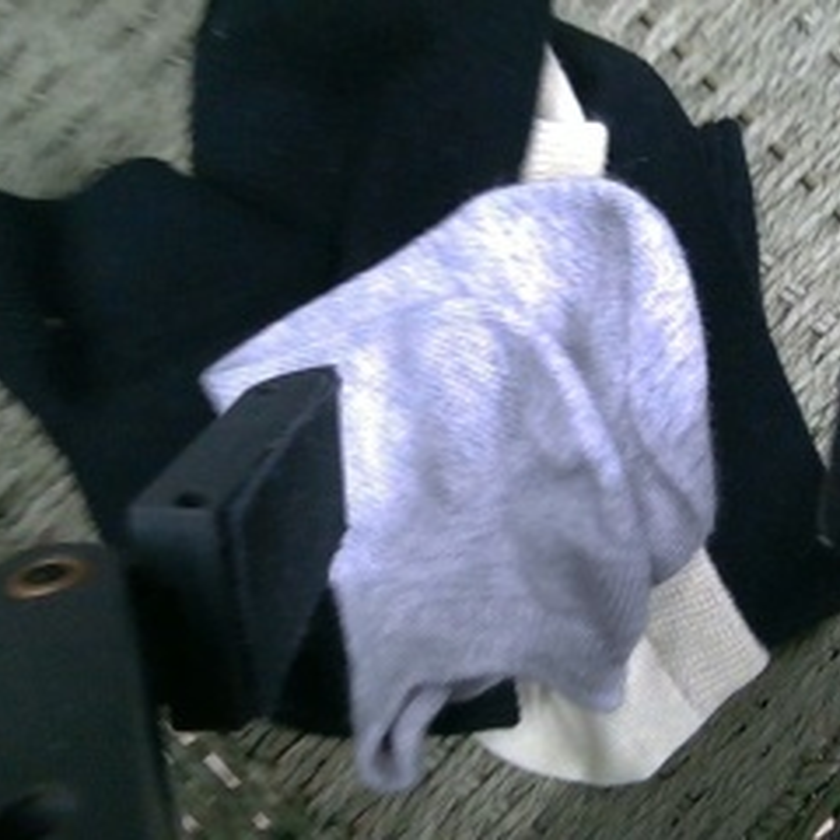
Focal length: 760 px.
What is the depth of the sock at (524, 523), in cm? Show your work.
True size: about 8.6 cm
Edges: (413, 246), (597, 704)
Size in pixels = sqrt((597 - 413)^2 + (704 - 246)^2) = 494 px
Depth = focal length * true size / size in pixels = 760 * 8.6 / 494 = 13.2 cm
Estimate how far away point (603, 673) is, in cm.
13.2
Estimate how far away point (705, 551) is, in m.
0.146
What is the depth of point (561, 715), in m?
0.164
